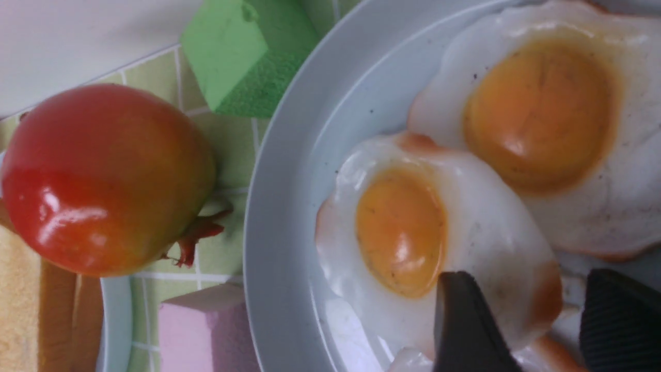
Query: Determine the distance from the spot at pixel [641, 257] to the spot at pixel [601, 293]. Answer in centimeters. Tell me briefly.
Result: About 3.1 centimetres, straight-line.
Query: I'm trying to tell which is farther from the camera, the spot at pixel [272, 68] or the spot at pixel [22, 74]. Tell me briefly.
Result: Farther: the spot at pixel [22, 74]
Query: Find which of the spot at pixel [265, 24] and the spot at pixel [641, 257] lies farther from the camera. Tell me briefly.
Result: the spot at pixel [265, 24]
Query: How far does the camera sit from the spot at pixel [66, 257], in centimeters? Tell me briefly.
Result: I'd estimate 17.5 centimetres.
Query: Tell me the distance between the spot at pixel [272, 68] and the spot at pixel [265, 24]. Answer in centimeters. Tell me briefly.
Result: I'd say 1.5 centimetres.
Query: What is the distance between the camera and the spot at pixel [165, 279], in centimeters? Tell me briefly.
Result: 25.5 centimetres or so.
Query: Depth reading at the spot at pixel [601, 293], in centimeters? Tell me briefly.
Result: Around 10.1 centimetres.
Query: The spot at pixel [165, 279] and the spot at pixel [66, 257]: distance, in centimeters? Tell me briefly.
Result: roughly 8.4 centimetres
